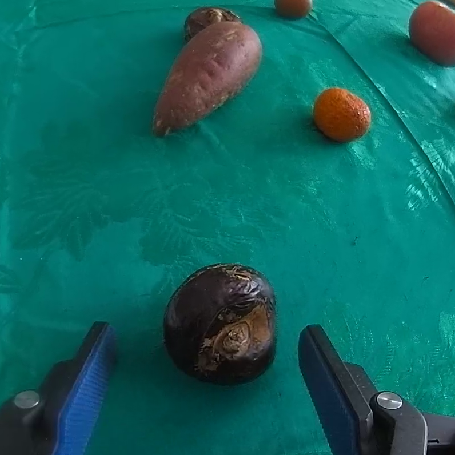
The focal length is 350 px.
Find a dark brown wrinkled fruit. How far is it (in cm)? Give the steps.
Location: (220, 315)
Opposite edges: (219, 264), (219, 383)
Size in the image = 383 - 264 = 119 px
Real size: about 3.7 cm
Distance from the camera = focal length * real size / size in the image = 350 * 3.7 / 119 = 10.9 cm
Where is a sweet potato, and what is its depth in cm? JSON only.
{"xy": [217, 63], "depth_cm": 15.1}
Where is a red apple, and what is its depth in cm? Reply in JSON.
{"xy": [443, 34], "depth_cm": 21.9}
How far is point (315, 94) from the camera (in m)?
0.20
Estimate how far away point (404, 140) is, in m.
0.19
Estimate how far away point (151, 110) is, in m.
0.18
